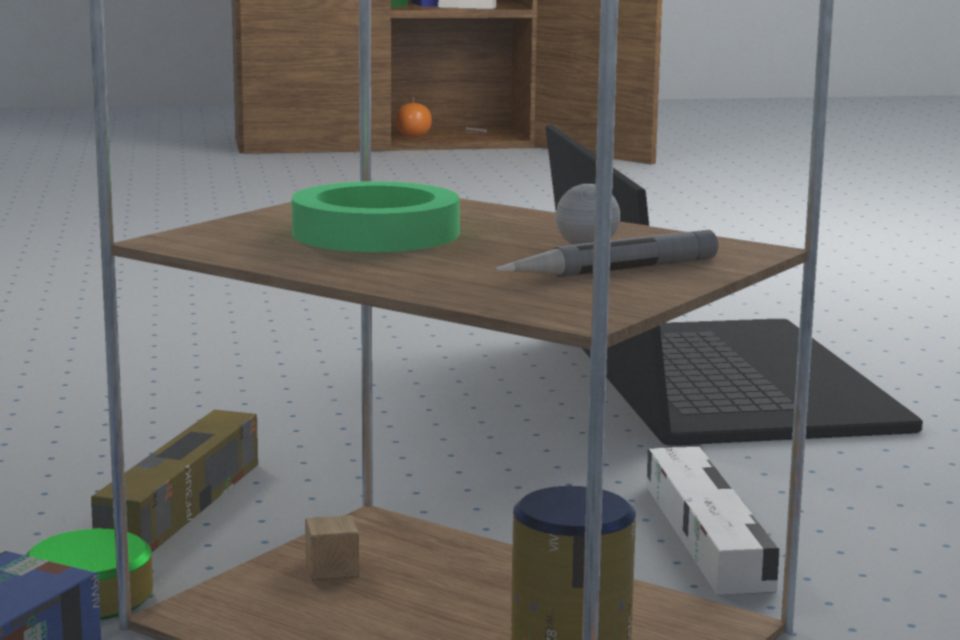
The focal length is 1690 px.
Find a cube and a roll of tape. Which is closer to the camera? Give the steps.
Cube: pixel (332, 547), depth ~ 117.2 cm
Roll of tape: pixel (375, 223), depth ~ 103.0 cm
Depths: 103.0 < 117.2
Closer: roll of tape
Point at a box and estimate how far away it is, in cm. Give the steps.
Location: (183, 476)
Edges: (167, 443), (214, 500)
Span in pixels = sqrt((214 - 167)**2 + (500 - 443)**2) = 74 px
Real span ~ 5.8 cm
Distance = focal length * real span / span in pixels = 1690 * 5.8 / 74 = 132.5 cm
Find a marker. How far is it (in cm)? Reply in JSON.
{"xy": [621, 254], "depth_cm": 98.7}
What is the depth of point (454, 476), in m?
1.396
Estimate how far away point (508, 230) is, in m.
1.100
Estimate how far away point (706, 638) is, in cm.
109.5
